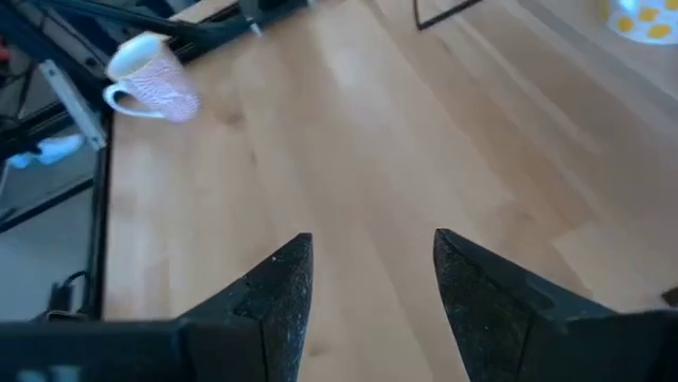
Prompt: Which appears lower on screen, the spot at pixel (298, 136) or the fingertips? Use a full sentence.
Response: In the 2D image, the fingertips appear lower than the spot at pixel (298, 136).

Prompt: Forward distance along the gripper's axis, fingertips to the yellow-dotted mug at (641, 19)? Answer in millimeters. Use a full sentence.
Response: The remaining forward travel before the fingers are even with the yellow-dotted mug at (641, 19) is 111 millimeters.

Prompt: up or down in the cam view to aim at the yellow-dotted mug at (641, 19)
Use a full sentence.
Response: To aim directly at the yellow-dotted mug at (641, 19), the end effector must shift, in its own camera frame, up.

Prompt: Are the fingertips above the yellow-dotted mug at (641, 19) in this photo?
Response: No.

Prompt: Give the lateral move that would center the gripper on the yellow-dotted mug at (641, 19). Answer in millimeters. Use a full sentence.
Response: Centering the tool tip on the yellow-dotted mug at (641, 19) calls for a sideways translation of 154 millimeters right.

